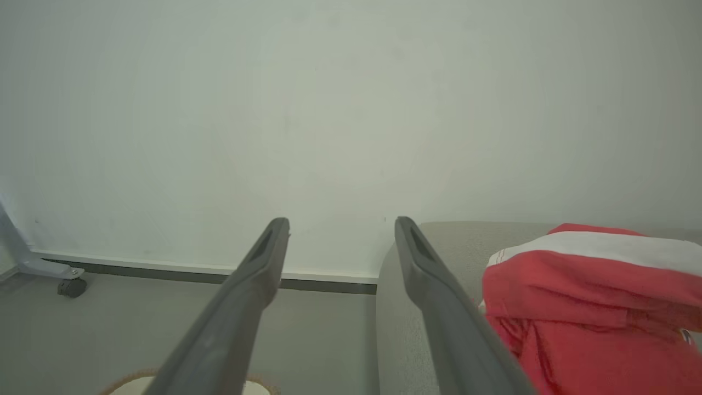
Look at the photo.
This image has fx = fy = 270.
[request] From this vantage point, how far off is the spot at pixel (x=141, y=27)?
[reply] 489 millimeters
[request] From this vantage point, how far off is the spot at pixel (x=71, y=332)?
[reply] 637 millimeters
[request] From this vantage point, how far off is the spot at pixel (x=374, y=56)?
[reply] 491 millimeters
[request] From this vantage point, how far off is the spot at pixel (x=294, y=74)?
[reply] 516 millimeters
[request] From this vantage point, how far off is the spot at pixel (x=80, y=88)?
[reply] 549 millimeters
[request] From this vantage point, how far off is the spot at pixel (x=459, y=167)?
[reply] 580 millimeters
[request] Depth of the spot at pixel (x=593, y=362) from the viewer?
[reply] 184 millimeters
